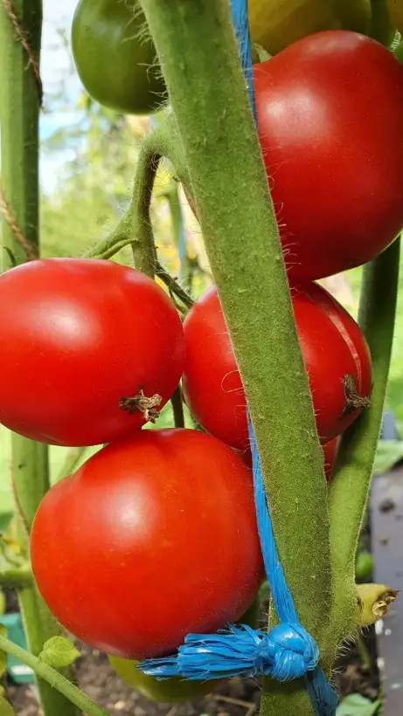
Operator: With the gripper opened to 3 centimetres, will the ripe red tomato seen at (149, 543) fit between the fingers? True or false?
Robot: false
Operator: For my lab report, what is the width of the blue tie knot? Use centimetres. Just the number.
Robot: 1.8
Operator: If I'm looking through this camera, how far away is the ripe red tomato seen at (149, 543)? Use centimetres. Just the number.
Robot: 32.3
